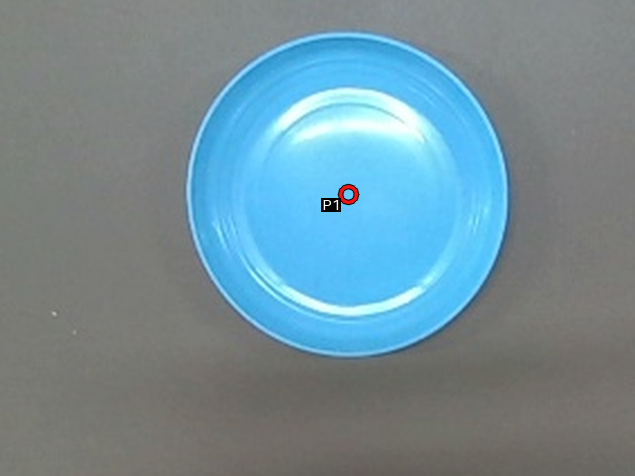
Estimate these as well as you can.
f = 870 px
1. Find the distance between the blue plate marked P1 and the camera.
55.4 centimeters
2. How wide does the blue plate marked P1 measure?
19.8 centimeters
